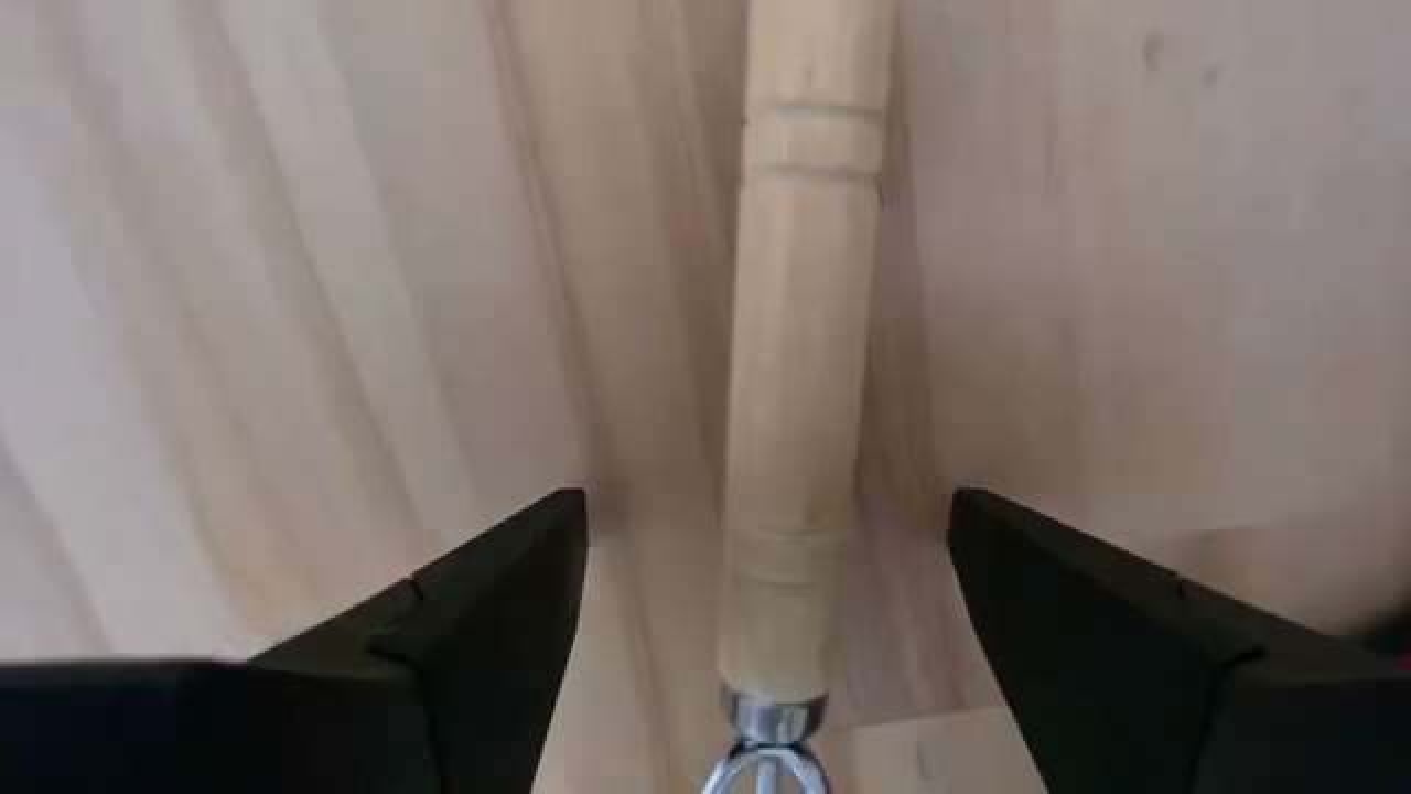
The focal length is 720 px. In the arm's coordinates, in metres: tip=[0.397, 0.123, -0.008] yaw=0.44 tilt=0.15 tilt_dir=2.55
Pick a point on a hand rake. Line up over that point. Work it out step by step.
Hand rake: at (803, 376)
Spot straight below the gripper: (777, 527)
Offset right in the image: about 0.003 m
Offset up in the image: about 0.026 m
Image right, in the arm's axes = (cos(yaw), sin(yaw)) = (cos(0.44), sin(0.44)) = (0.905, 0.426)
Image up, in the arm's axes = (-sin(yaw), cos(yaw)) = (-0.426, 0.905)
Move = offset right * image right + offset up * image up = 0.003 * (0.905, 0.426) + 0.026 * (-0.426, 0.905) = (-0.008, 0.025) m
Goal = tip + move = (0.397, 0.123) + (-0.008, 0.025) = (0.389, 0.148) m
Length of the move = sqrt((-0.008)^2 + 0.025^2) = 0.026 m
Lined up already (within 0.02 m)? 0.026 >= 0.02, so no
